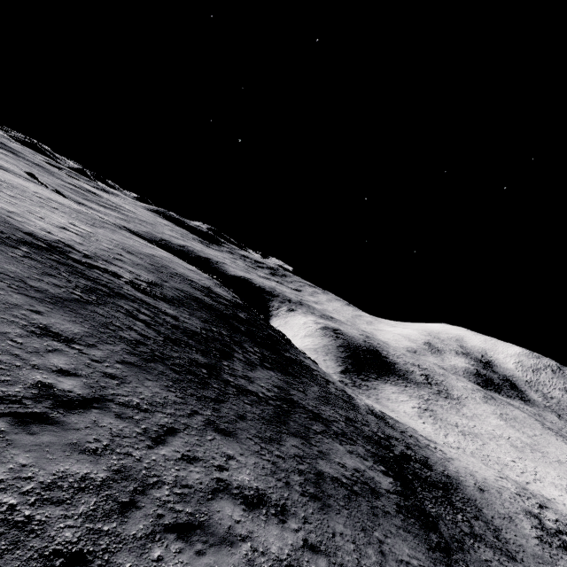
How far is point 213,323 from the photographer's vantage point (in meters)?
20.8

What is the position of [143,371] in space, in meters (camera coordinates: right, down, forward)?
(-5.11, 3.21, 10.31)

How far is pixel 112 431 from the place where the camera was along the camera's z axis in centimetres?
711

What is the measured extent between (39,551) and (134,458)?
8.37 ft

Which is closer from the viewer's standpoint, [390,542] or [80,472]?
[80,472]

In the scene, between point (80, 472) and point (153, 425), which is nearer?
point (80, 472)

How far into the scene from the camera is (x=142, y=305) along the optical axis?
15742mm

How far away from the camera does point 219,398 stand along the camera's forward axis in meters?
12.2

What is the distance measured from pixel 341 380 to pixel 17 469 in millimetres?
66204

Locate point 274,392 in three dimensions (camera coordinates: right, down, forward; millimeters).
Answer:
(-562, 6556, 17125)

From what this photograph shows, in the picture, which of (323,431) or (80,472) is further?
(323,431)

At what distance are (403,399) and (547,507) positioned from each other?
40.4 metres

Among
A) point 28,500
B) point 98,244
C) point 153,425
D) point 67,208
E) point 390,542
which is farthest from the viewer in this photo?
point 67,208

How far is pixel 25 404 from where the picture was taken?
6285 mm

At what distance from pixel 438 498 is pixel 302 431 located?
12.8 meters

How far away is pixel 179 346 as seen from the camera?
1409 cm

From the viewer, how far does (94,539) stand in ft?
15.9

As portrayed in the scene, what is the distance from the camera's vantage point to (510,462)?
52094 mm

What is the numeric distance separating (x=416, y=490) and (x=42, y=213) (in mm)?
32603

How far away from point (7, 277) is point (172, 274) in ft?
51.4

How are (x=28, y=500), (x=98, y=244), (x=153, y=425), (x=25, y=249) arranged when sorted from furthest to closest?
1. (x=98, y=244)
2. (x=25, y=249)
3. (x=153, y=425)
4. (x=28, y=500)

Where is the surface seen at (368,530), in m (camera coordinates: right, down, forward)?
(3.25, 9.37, 10.77)

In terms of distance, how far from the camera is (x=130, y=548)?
5086 mm
